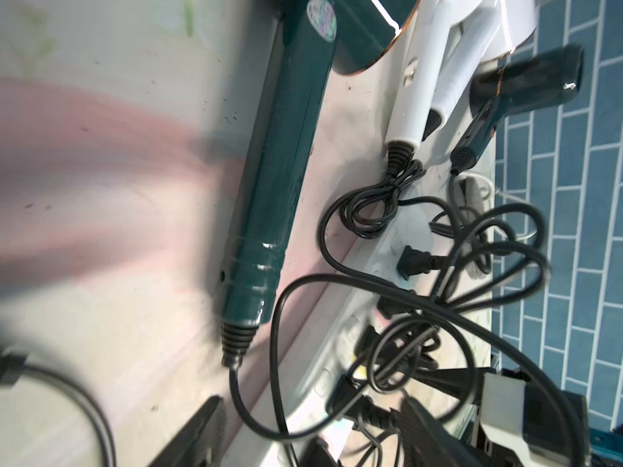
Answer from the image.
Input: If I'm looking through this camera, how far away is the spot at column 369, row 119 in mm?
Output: The camera is 238 mm from the spot at column 369, row 119.
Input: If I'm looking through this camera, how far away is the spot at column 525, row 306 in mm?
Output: The camera is 615 mm from the spot at column 525, row 306.
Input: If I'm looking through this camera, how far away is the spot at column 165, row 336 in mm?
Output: The camera is 139 mm from the spot at column 165, row 336.
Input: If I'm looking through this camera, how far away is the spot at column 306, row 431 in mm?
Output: The camera is 160 mm from the spot at column 306, row 431.
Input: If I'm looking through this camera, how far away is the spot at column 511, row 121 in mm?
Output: The camera is 533 mm from the spot at column 511, row 121.
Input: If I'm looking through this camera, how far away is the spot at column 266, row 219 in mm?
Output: The camera is 140 mm from the spot at column 266, row 219.
